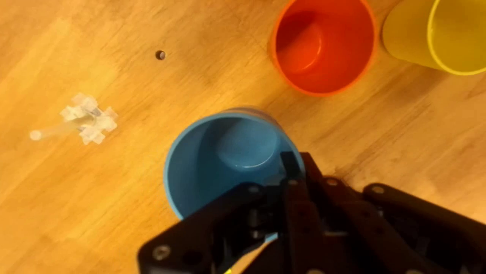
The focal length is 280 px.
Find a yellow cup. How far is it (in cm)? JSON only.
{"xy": [448, 31], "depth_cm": 27.4}
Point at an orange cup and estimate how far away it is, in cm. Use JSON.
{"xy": [323, 40], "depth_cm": 28.1}
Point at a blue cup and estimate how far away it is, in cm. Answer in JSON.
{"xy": [225, 150], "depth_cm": 22.8}
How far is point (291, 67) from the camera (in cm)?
29.0
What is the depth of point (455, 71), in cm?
22.0
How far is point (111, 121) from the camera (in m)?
0.298
